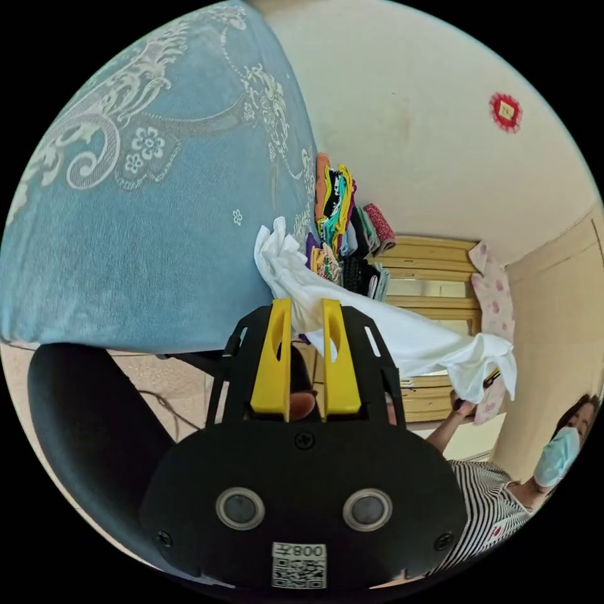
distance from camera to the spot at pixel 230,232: 23 centimeters
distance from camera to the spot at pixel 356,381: 7 centimeters
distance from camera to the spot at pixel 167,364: 69 centimeters
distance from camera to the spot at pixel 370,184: 114 centimeters
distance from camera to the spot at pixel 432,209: 125 centimeters
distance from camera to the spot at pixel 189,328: 18 centimeters
